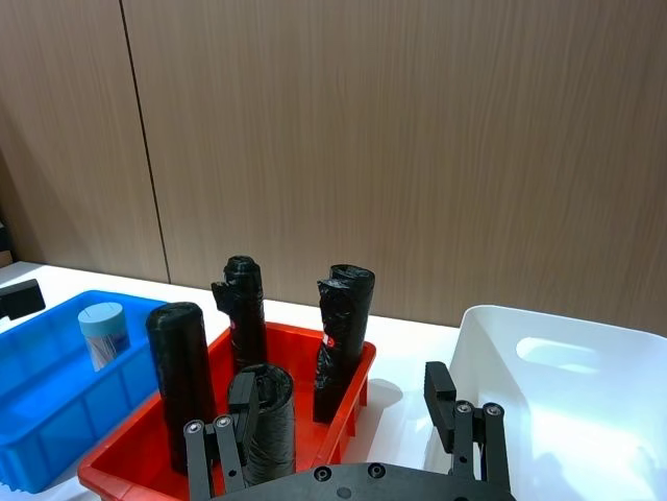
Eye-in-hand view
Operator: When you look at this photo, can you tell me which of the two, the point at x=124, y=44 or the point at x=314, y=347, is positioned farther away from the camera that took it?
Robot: The point at x=124, y=44.
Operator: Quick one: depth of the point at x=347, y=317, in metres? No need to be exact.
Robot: 0.40 m.
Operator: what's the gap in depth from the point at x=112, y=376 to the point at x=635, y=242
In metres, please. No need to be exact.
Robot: 0.08 m.
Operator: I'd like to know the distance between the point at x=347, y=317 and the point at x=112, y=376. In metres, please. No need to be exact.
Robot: 0.25 m.
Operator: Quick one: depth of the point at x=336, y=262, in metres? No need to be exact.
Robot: 0.64 m.
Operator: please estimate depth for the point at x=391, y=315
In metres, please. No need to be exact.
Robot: 0.65 m.
